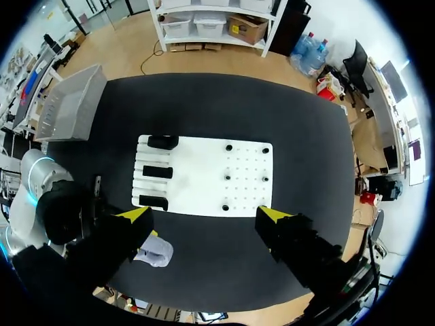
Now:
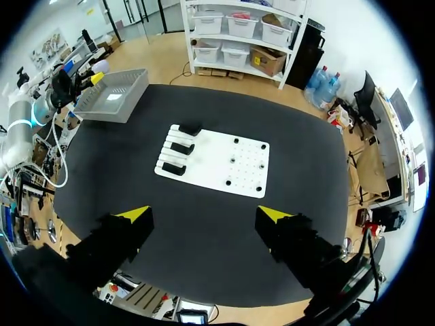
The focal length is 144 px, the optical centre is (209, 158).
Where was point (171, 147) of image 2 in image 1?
[144, 171]
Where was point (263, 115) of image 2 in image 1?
[259, 102]
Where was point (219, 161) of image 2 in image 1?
[210, 181]
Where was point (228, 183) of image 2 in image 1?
[225, 207]
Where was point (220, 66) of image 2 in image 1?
[194, 39]
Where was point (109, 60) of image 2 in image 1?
[75, 56]
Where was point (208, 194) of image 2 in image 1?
[203, 223]
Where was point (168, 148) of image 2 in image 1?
[140, 171]
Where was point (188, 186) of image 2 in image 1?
[178, 216]
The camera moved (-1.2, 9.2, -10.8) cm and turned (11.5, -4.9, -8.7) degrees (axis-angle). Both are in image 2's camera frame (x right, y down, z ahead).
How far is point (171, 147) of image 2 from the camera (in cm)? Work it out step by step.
In image 1: (144, 171)
Lens distortion: too large to triangulate
Estimated depth ≈ 36.8 cm
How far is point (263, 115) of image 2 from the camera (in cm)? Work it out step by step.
In image 1: (259, 102)
Lens distortion: too large to triangulate
Estimated depth ≈ 43.7 cm
